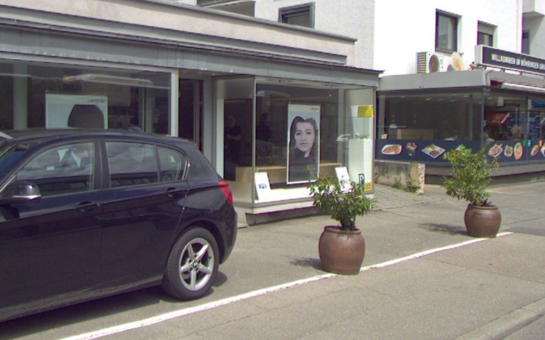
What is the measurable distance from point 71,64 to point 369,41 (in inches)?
499

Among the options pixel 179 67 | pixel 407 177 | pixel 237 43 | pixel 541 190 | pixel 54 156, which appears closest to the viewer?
pixel 54 156

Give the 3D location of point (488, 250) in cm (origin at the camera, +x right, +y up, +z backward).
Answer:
(260, -95, -840)

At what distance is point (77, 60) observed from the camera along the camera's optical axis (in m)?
6.64

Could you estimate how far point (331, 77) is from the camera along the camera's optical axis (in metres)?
10.5

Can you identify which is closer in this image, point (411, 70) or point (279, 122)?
point (279, 122)

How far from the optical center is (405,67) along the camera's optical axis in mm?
20072

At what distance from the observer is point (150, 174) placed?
536 centimetres

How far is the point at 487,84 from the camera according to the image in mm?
17465

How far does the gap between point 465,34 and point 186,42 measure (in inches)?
665

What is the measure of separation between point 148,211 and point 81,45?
2.64 meters

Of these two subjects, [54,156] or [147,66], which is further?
[147,66]

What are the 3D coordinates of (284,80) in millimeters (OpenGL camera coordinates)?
(175, 1523, -11060)

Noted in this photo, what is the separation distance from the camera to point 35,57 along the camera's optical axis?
6.23 m

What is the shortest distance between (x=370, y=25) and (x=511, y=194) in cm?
603

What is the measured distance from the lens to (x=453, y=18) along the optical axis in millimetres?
23758

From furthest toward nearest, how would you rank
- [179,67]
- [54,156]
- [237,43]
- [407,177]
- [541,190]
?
1. [541,190]
2. [407,177]
3. [237,43]
4. [179,67]
5. [54,156]

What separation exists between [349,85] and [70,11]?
6.25 meters

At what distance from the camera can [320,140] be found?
12.7m

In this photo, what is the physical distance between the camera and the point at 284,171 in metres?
10.6

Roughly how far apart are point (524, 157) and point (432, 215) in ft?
31.1

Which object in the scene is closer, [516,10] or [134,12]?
[134,12]

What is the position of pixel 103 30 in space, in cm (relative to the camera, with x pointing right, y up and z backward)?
(-220, 177, -774)
